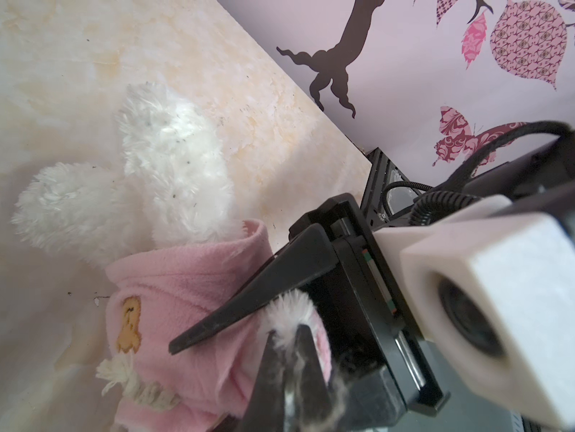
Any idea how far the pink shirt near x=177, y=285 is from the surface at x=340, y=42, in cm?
It's about 58.9 cm.

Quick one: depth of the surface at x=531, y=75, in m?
Roughly 0.441 m from the viewpoint.

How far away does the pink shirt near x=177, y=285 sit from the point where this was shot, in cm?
Maybe 13.1 cm.

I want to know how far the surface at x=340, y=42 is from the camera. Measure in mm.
Somewhere near 526 mm.

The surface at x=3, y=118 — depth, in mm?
The surface at x=3, y=118 sits about 224 mm away.

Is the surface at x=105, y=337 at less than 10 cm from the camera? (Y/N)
N

